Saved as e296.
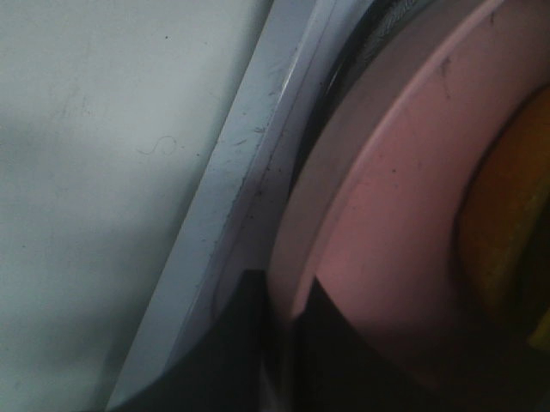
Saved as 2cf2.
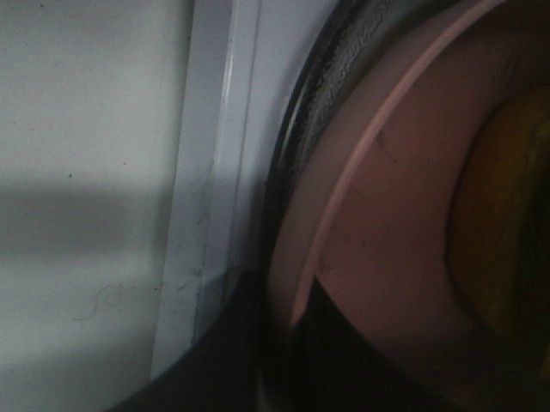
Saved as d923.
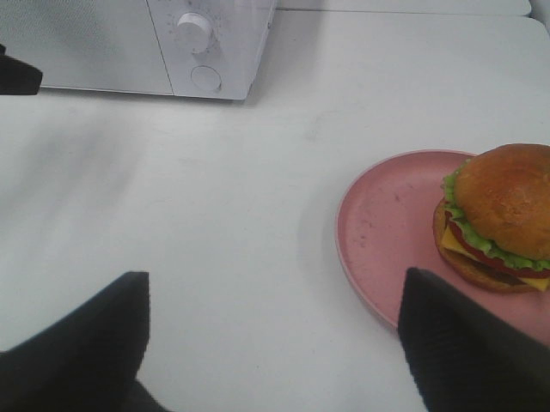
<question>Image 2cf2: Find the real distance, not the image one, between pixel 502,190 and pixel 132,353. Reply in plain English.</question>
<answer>My estimate is 14.5 cm.</answer>
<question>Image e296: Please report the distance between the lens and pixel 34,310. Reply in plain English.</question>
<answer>Around 17.5 cm.</answer>
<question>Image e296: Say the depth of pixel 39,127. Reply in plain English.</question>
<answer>Somewhere near 15.6 cm.</answer>
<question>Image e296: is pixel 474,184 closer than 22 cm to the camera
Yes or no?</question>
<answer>yes</answer>
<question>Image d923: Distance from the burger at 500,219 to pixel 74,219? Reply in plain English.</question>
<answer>Best guess: 38.9 cm.</answer>
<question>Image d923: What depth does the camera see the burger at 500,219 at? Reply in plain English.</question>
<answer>Roughly 30.2 cm from the viewpoint.</answer>
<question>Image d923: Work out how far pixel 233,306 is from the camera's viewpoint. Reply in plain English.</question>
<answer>Somewhere near 37.3 cm.</answer>
